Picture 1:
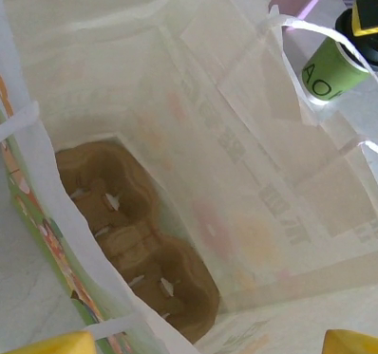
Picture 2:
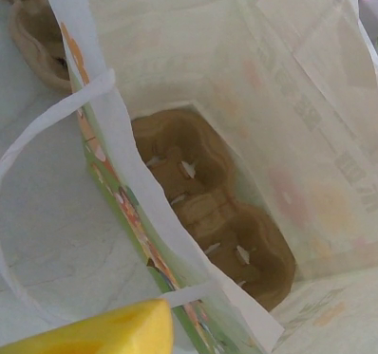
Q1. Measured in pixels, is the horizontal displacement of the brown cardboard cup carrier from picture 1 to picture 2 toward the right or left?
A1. right

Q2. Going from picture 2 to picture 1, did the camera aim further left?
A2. no

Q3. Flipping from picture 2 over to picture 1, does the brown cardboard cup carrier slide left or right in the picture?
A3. left

